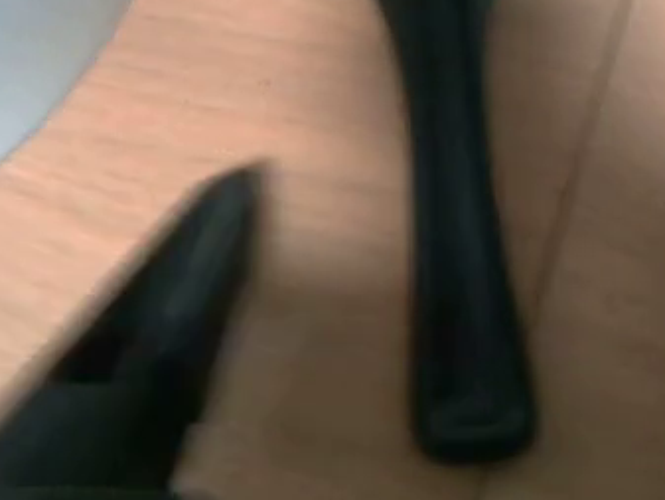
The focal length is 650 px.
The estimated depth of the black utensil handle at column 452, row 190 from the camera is 5.3 inches.
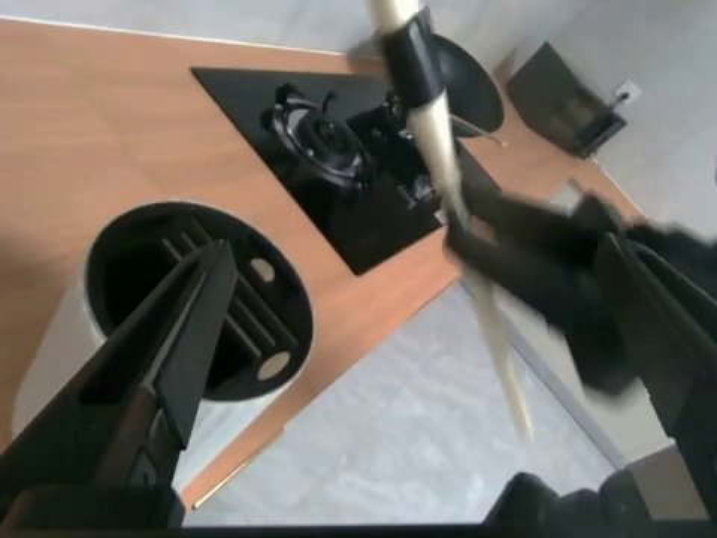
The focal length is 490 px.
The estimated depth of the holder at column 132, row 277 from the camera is 10.7 inches.
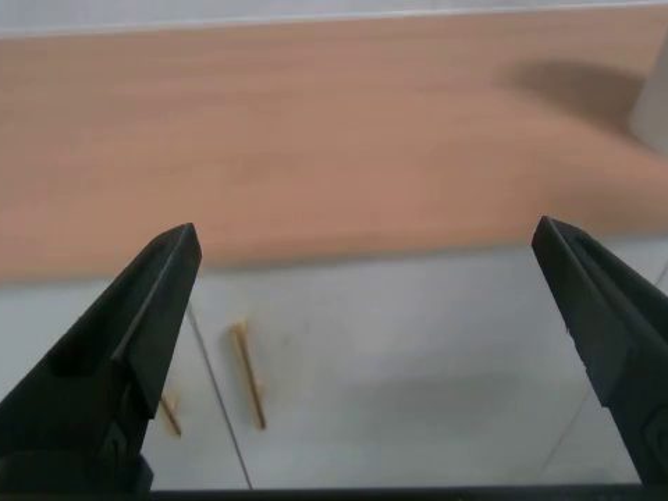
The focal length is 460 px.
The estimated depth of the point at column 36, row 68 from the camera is 23.1 inches.
